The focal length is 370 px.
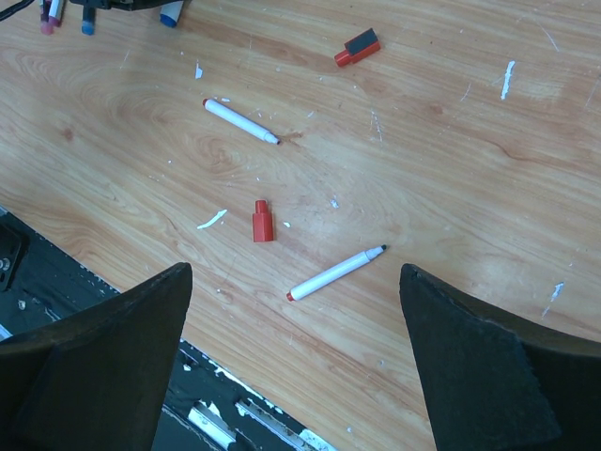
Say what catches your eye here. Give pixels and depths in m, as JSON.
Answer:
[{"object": "red cap", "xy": [262, 221], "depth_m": 0.294}, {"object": "table", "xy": [293, 310], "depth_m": 0.294}]

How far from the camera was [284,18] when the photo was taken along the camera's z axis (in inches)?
12.00

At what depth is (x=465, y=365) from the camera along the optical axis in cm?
9.2

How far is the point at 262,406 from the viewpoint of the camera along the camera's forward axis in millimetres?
301

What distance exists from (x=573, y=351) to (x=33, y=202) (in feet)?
1.617

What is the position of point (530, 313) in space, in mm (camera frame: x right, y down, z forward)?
(151, 59, 236)

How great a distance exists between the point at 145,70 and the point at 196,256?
0.627 ft

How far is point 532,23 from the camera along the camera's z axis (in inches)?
9.44

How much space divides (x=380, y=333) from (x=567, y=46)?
22.8 centimetres

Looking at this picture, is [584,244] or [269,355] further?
[269,355]

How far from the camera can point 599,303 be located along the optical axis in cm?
22.3

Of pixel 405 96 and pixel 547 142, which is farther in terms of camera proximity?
pixel 405 96

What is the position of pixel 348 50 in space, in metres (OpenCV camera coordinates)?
(0.038, -0.129, 0.271)

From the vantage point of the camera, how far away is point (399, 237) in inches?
10.49

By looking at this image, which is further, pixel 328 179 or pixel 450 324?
pixel 328 179

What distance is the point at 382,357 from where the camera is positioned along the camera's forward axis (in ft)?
0.879

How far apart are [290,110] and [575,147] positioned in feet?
0.657

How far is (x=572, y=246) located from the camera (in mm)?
229
